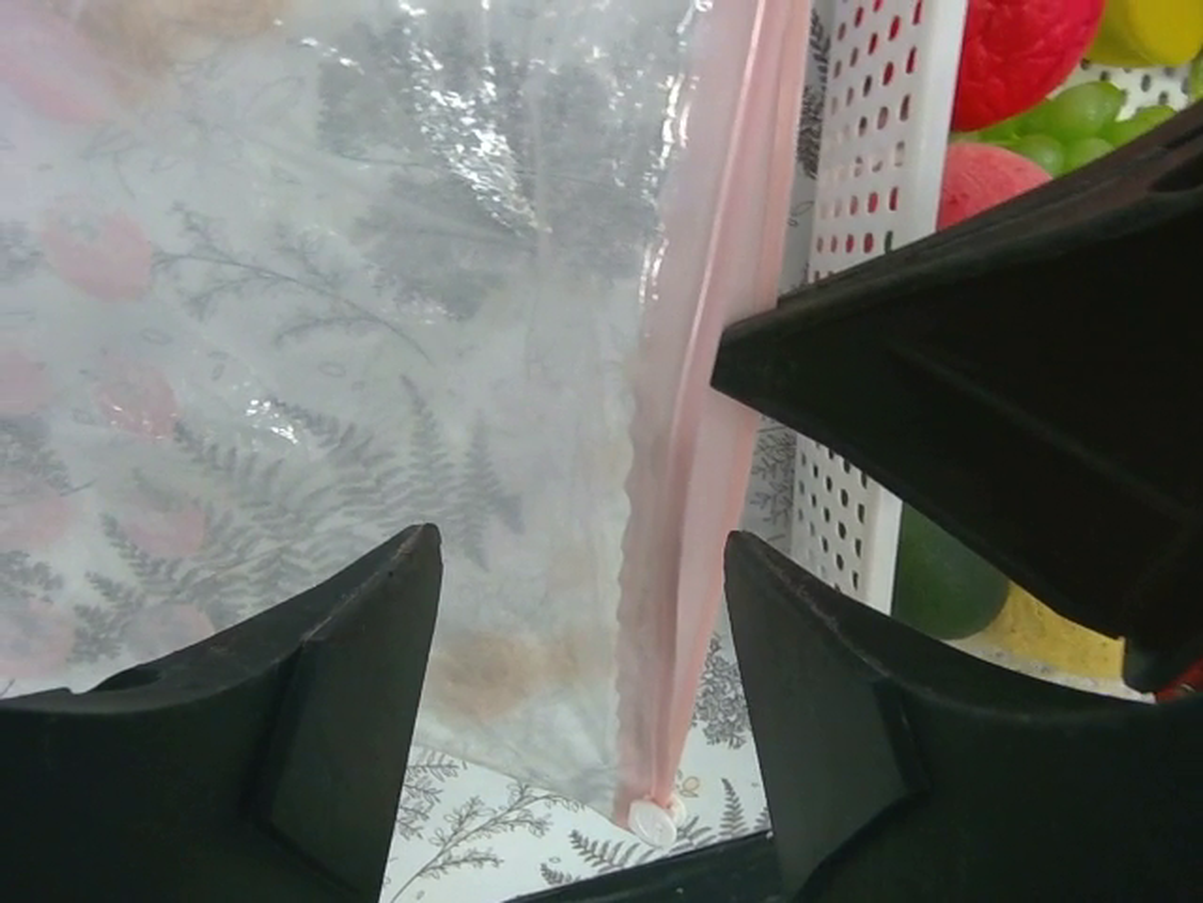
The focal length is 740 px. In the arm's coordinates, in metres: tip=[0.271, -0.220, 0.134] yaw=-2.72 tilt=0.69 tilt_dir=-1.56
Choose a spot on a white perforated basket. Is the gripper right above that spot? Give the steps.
White perforated basket: pixel (895, 47)
Going straight down, the gripper lands at: (478, 430)
Error right in the image: about 0.102 m
Error up in the image: about 0.112 m
Image right, in the arm's axes = (cos(yaw), sin(yaw)) = (cos(-2.72), sin(-2.72)) = (-0.912, -0.409)
Image up, in the arm's axes = (-sin(yaw), cos(yaw)) = (0.409, -0.912)
Move = error right * image right + error up * image up = 0.102 * (-0.912, -0.409) + 0.112 * (0.409, -0.912) = (-0.047, -0.144) m
New position = tip + move = (0.271, -0.220) + (-0.047, -0.144) = (0.224, -0.364) m
Distance to move = sqrt((-0.047)^2 + (-0.144)^2) = 0.151 m
Lined up (within 0.02 m)? 0.151 >= 0.02, so no
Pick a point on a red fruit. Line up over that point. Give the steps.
Red fruit: pixel (1025, 46)
Going straight down, the gripper lands at: (478, 430)
Error right in the image: about 0.146 m
Error up in the image: about 0.116 m
Image right, in the arm's axes = (cos(yaw), sin(yaw)) = (cos(-2.72), sin(-2.72)) = (-0.912, -0.409)
Image up, in the arm's axes = (-sin(yaw), cos(yaw)) = (0.409, -0.912)
Move = error right * image right + error up * image up = 0.146 * (-0.912, -0.409) + 0.116 * (0.409, -0.912) = (-0.086, -0.166) m
New position = tip + move = (0.271, -0.220) + (-0.086, -0.166) = (0.185, -0.386) m
Distance to move = sqrt((-0.086)^2 + (-0.166)^2) = 0.187 m
Lined up before the move (within 0.02 m)? 0.187 >= 0.02, so no
